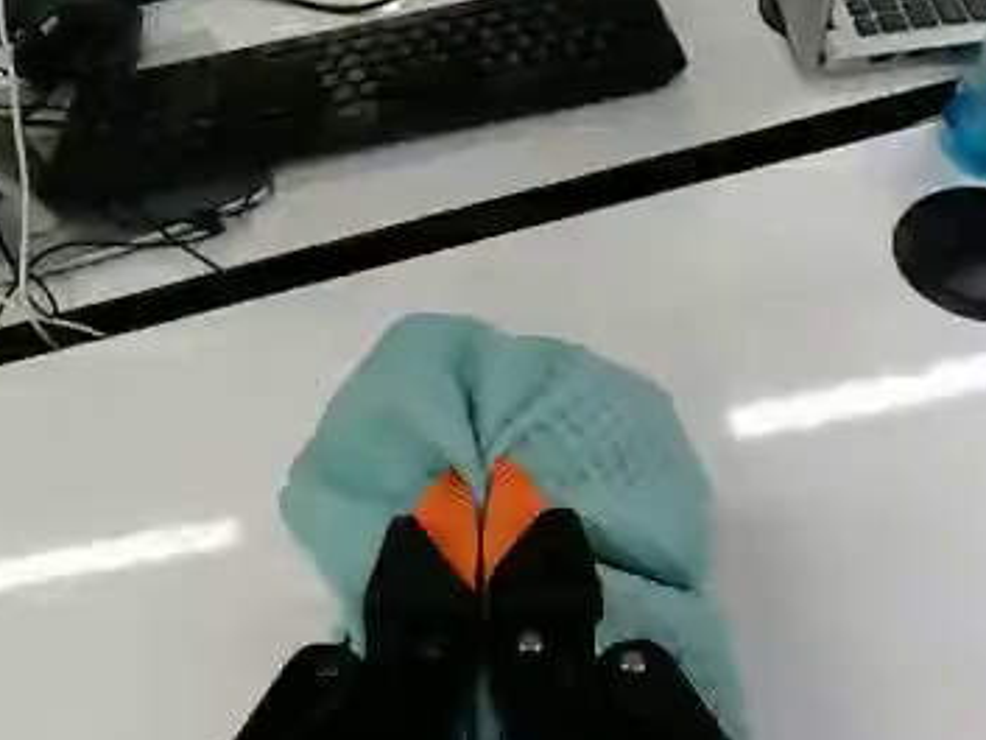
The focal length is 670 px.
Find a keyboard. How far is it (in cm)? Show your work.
Pixel: (180, 127)
Endpoints: (46, 169), (660, 12)
Size in the image = sqrt((660 - 46)**2 + (169 - 12)**2) = 634 px
True size ~ 43.7 cm
Depth = focal length * true size / size in the image = 670 * 43.7 / 634 = 46.2 cm
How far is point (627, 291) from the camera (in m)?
0.392
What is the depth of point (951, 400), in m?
0.333
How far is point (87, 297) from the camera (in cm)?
45.0
